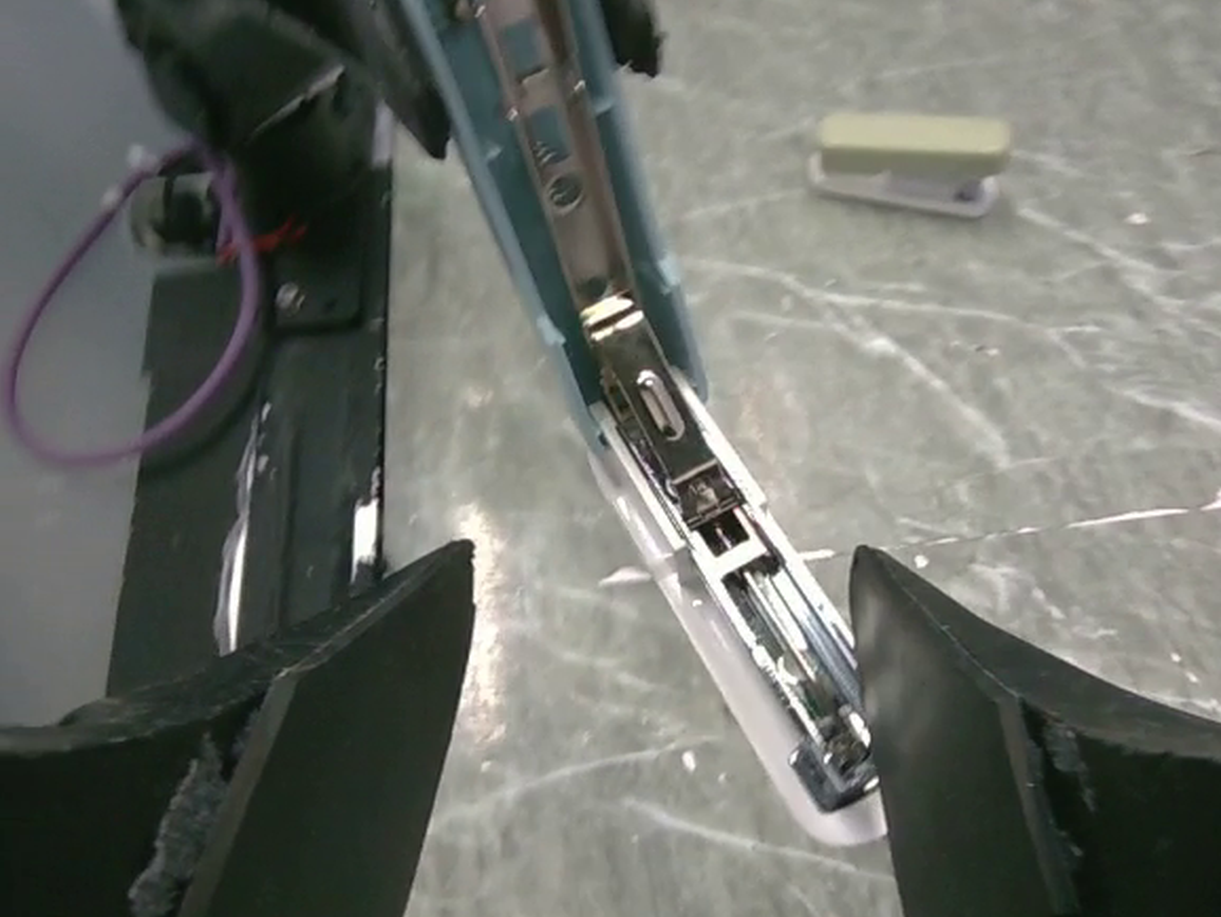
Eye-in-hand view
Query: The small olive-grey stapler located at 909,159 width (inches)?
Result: That'd be about 2 in.
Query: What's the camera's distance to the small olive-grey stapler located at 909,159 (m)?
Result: Depth: 0.45 m.
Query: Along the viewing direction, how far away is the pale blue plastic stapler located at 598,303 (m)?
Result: It's 0.17 m away.
